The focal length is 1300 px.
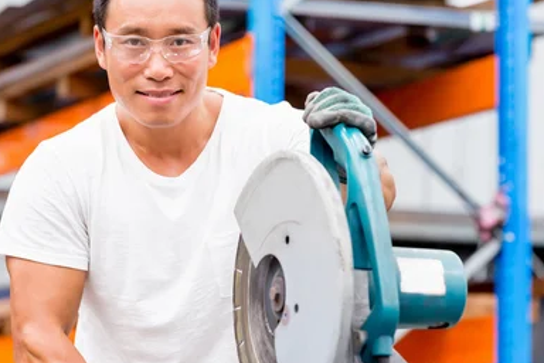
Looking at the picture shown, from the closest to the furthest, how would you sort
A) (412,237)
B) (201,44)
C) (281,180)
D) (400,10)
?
(281,180)
(201,44)
(400,10)
(412,237)

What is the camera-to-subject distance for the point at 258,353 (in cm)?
216

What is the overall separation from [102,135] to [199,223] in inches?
11.1

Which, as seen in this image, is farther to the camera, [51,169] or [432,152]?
[432,152]

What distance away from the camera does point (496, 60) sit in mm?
5573

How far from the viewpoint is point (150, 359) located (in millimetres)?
2643

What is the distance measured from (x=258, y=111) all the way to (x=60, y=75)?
9.64 ft

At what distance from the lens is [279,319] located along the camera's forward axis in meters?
2.08

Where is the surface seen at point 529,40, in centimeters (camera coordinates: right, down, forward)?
(107, -58, 540)

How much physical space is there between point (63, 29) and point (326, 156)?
12.1 ft

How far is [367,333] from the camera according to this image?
1902 mm

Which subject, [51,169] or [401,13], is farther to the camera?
[401,13]

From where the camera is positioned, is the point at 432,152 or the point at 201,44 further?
the point at 432,152

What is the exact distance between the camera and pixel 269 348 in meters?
2.13

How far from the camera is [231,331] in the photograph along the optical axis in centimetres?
263

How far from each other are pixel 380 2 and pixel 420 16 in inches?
7.7

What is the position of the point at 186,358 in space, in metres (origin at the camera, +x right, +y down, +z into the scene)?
(-0.17, 0.36, 2.62)

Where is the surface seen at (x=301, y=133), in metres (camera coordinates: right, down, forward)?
(0.06, -0.10, 2.68)

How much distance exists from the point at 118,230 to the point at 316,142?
59cm

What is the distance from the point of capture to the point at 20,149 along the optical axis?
20.3 feet

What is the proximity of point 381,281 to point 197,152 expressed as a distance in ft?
2.94

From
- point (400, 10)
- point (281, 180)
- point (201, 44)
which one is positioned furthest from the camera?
point (400, 10)

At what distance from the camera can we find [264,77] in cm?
455
